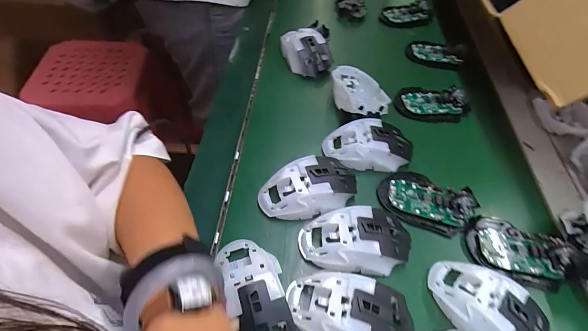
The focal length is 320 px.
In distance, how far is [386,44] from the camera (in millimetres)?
575

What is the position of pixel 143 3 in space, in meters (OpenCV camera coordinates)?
(-0.277, -0.298, 0.593)

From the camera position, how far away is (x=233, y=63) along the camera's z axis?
24.80 inches

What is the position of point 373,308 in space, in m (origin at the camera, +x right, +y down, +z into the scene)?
(0.069, 0.125, 0.280)

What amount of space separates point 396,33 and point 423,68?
8.1 centimetres

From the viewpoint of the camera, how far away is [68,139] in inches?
8.88

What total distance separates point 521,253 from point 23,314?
429mm

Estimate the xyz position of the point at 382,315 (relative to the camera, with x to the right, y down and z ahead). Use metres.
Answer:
(0.077, 0.130, 0.280)

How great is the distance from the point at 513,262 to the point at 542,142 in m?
0.23

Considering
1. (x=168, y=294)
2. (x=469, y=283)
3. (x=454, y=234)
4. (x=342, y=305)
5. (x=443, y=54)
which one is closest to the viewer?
(x=168, y=294)

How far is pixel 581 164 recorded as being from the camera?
43.0 cm

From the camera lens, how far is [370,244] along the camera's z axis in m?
0.32

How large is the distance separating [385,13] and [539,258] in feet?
1.59

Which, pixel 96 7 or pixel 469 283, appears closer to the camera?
pixel 469 283

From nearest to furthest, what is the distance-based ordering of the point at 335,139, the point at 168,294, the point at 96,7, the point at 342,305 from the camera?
the point at 168,294 → the point at 342,305 → the point at 335,139 → the point at 96,7

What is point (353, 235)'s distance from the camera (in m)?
0.32

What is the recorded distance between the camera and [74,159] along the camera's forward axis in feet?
0.75

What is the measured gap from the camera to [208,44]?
2.017ft

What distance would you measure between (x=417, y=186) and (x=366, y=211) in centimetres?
9.4

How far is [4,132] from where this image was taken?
0.641 feet

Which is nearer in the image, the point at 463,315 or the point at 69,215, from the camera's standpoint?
the point at 69,215

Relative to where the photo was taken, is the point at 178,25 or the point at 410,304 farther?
the point at 178,25

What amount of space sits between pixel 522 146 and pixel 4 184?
0.57 meters
